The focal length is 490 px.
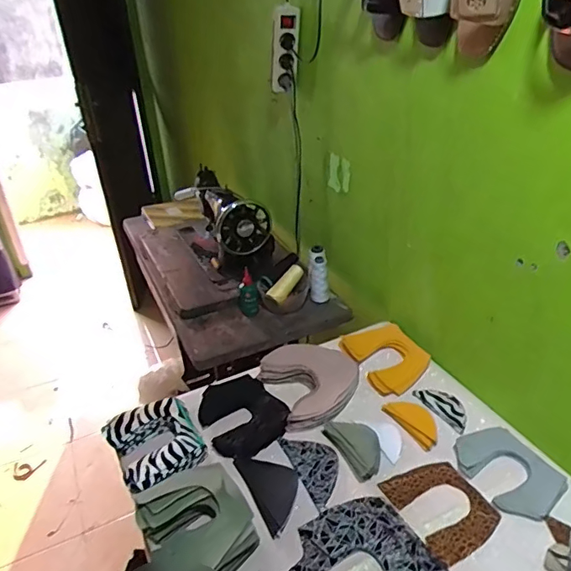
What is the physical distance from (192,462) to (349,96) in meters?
0.773

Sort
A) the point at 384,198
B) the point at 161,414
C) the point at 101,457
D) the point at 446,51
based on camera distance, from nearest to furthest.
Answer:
the point at 446,51 → the point at 161,414 → the point at 384,198 → the point at 101,457

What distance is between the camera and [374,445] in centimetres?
78.0

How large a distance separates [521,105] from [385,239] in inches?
17.07

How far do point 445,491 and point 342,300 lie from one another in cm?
55.2

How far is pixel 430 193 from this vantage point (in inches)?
34.66

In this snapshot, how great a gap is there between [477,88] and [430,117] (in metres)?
0.112

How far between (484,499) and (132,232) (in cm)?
123.9

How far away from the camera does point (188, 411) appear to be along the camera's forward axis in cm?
88.1

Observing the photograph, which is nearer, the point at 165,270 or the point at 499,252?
the point at 499,252

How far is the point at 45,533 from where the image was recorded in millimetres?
1494

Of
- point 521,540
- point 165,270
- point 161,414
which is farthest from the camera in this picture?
point 165,270

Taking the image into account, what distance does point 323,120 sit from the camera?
1134 mm

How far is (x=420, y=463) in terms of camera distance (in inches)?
30.76

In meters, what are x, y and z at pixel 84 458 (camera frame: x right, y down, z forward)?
(-0.711, 0.613, 1.745)

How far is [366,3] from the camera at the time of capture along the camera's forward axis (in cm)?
84.2

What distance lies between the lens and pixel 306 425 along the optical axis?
85.6 centimetres

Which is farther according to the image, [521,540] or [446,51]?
[446,51]

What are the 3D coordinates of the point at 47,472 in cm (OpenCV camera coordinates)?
(-82.3, 64.6, 170.9)

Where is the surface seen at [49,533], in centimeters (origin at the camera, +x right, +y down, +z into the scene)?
(-71.3, 75.1, 149.5)

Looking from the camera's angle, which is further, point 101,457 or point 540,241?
point 101,457

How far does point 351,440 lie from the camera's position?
0.799 meters

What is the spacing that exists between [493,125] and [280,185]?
0.848m
